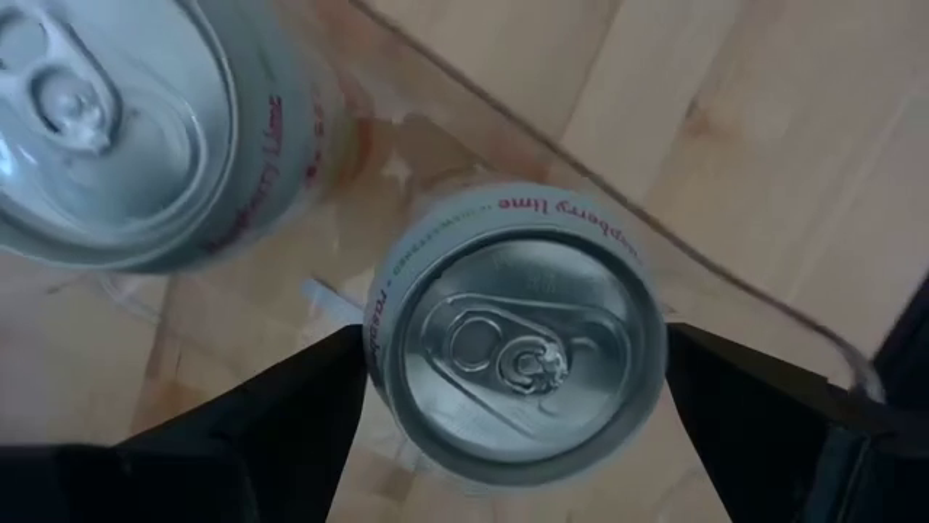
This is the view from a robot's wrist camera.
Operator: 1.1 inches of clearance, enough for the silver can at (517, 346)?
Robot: Nope
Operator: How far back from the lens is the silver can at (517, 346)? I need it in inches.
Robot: 3.7 inches
